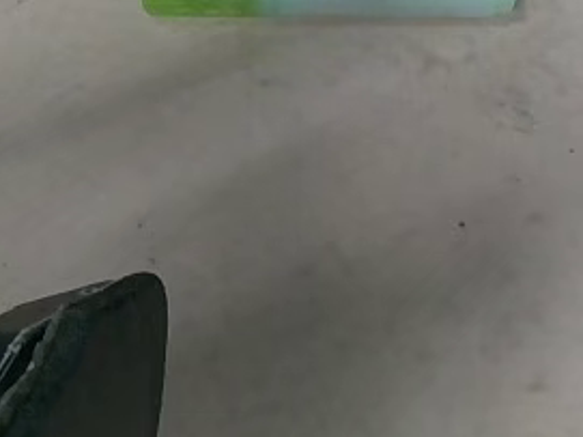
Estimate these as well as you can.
[request] Taking depth into account, what's the distance between the surface at (x=203, y=265) and the surface at (x=541, y=268) in inches?
[reply] 3.1 inches.
[request] How much distance separates the camera from the surface at (x=250, y=97) in inches?
[reply] 8.7 inches.
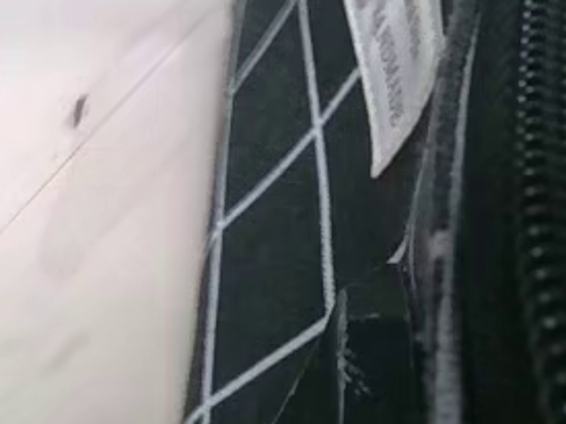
[request] Taking depth into account, what's the distance between the surface at (x=229, y=126) and the surface at (x=136, y=97) in inches?
[reply] 2.1 inches.
[request] How much distance separates the camera from the surface at (x=40, y=17) in inches?
[reply] 14.0 inches.
